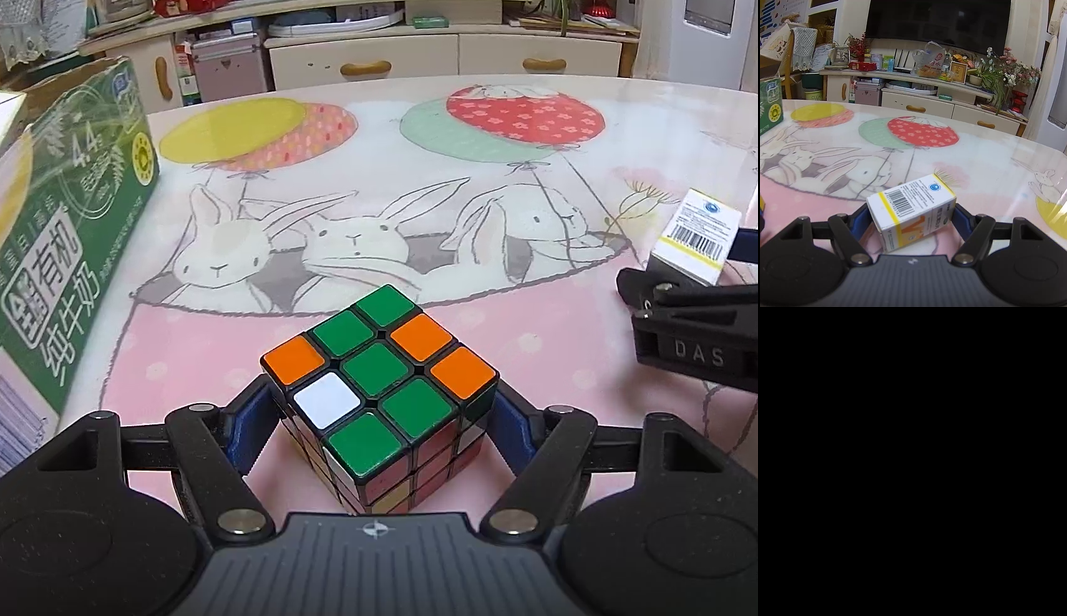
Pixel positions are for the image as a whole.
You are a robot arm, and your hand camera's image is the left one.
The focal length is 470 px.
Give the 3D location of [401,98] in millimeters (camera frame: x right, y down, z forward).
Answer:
(20, -180, 375)

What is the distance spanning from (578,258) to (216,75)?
1207mm

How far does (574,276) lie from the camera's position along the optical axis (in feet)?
0.678

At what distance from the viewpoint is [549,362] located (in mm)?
176

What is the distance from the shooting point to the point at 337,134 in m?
0.328

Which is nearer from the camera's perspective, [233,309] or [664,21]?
[233,309]

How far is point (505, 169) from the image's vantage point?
277mm

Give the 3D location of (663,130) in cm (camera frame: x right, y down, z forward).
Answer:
(24.2, -14.7, 32.2)

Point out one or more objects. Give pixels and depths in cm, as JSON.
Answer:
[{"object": "tablecloth", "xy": [407, 191], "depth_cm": 26.4}, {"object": "large green milk carton box", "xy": [33, 279], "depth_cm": 15.8}]

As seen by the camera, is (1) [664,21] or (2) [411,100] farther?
(1) [664,21]

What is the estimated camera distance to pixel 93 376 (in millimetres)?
186

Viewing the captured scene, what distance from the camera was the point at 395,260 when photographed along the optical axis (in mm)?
222

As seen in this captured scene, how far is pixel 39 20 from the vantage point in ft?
3.182

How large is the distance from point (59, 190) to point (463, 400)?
198 mm

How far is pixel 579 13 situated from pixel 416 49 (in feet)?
1.828

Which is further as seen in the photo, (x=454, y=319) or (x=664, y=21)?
(x=664, y=21)

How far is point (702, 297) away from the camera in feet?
0.444

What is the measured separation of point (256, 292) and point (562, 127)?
10.25 inches
